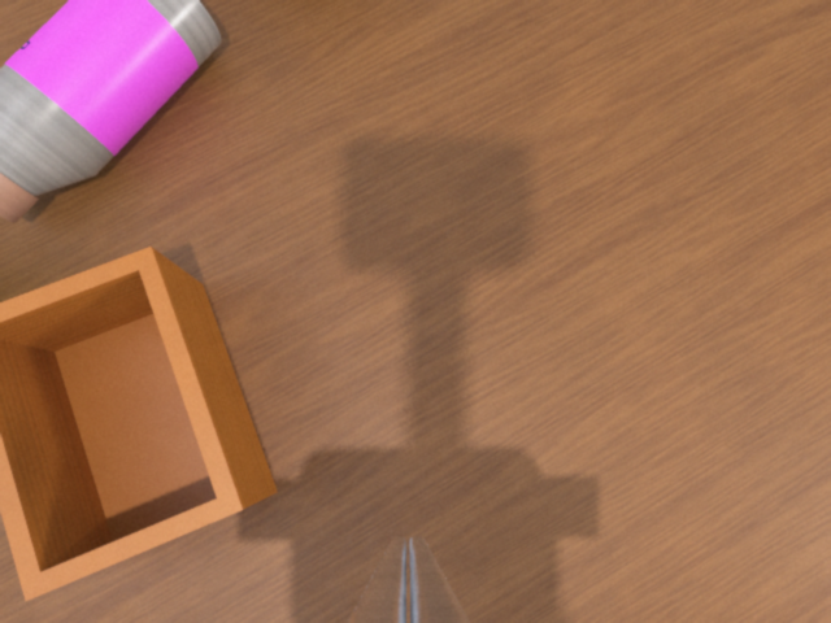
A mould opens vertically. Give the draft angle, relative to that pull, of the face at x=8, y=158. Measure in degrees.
49 degrees
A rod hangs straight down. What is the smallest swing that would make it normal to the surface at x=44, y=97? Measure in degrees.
22 degrees
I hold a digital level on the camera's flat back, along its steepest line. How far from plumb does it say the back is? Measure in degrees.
79 degrees
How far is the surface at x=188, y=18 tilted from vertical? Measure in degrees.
31 degrees
